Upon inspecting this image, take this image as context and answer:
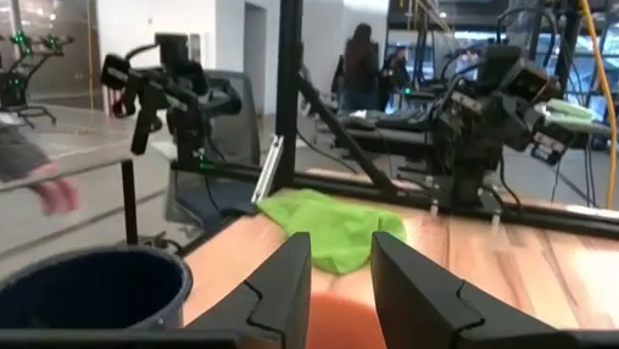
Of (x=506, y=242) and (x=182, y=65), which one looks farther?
(x=182, y=65)

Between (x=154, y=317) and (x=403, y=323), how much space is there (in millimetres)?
148

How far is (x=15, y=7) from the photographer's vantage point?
485.0 centimetres

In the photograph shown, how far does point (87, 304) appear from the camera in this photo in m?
0.243

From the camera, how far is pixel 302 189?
0.833m

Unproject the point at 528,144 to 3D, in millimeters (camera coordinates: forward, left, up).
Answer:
(528, -295, 40)

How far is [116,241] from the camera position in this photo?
239.1 cm

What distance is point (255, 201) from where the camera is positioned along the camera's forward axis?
733 mm

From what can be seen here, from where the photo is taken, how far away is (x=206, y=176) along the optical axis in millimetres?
906

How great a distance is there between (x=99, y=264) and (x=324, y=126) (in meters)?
0.606

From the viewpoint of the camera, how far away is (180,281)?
22.6 centimetres

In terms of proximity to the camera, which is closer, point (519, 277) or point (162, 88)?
point (519, 277)

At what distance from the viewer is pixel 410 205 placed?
2.498 ft

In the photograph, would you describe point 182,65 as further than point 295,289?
Yes

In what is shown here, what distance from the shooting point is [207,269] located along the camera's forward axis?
49.0cm

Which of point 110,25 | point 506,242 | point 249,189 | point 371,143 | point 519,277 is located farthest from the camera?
point 110,25

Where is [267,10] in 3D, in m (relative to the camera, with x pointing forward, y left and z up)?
(5.384, 0.572, 2.229)

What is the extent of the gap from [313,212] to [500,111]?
0.991 ft

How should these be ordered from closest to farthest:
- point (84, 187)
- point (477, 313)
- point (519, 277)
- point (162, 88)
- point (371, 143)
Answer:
point (477, 313)
point (519, 277)
point (162, 88)
point (371, 143)
point (84, 187)

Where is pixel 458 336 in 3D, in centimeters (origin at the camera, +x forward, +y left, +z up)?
(6.0, -2.3, -2.5)

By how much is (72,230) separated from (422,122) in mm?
2308

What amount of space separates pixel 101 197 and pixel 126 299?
322.4cm

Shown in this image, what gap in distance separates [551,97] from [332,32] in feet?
15.655
